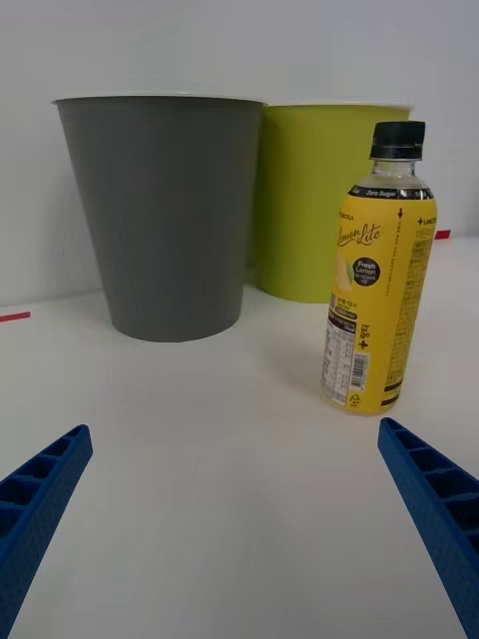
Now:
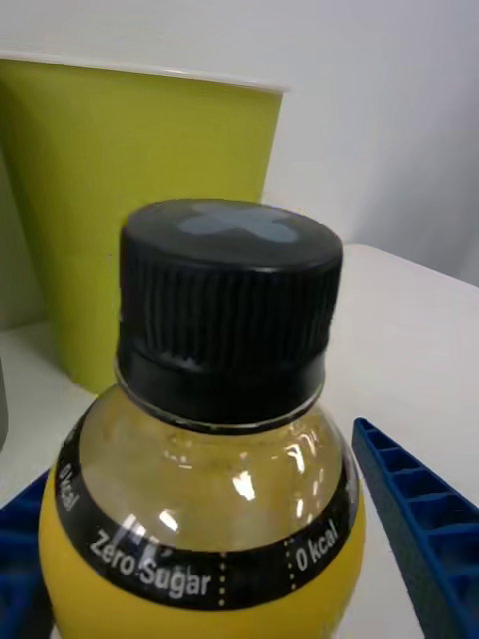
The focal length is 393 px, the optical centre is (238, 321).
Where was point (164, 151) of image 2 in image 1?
[346, 142]
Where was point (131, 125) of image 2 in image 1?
[332, 130]
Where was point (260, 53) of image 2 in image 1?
[390, 90]
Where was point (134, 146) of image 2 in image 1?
[332, 140]
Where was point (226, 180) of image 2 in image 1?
hidden
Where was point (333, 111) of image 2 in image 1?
[446, 126]
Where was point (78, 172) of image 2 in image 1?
[301, 156]
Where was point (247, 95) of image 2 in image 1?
[392, 110]
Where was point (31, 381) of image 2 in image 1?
[244, 293]
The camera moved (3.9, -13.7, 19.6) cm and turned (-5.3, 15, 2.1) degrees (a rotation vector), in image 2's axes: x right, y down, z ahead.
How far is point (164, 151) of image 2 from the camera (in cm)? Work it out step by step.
Match in image 1: (346, 142)
Lens distortion: small
Corrected for the turn = (346, 142) rotated by (5.3, -15, -2.1) degrees = (236, 101)
Disparity in x = 236 - 164 = 72 px
Pixels from centre = 236 - 238 = -2 px
Depth = (focal length · move right - pixels from centre · move ahead) / disparity = (393 · 3.9 - (-2) · 19.6) / 72 = (1532.7 - (-39.2)) / 72 = 1571.9 / 72 = 21.8 cm
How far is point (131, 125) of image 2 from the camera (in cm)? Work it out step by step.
Match in image 1: (332, 130)
Lens distortion: small
Corrected for the turn = (332, 130) rotated by (5.3, -15, -2.1) degrees = (222, 87)
Disparity in x = 222 - 131 = 91 px
Pixels from centre = 222 - 238 = -16 px
Depth = (focal length · move right - pixels from centre · move ahead) / disparity = (393 · 3.9 - (-16) · 19.6) / 91 = (1532.7 - (-313.6)) / 91 = 1846.3 / 91 = 20.3 cm
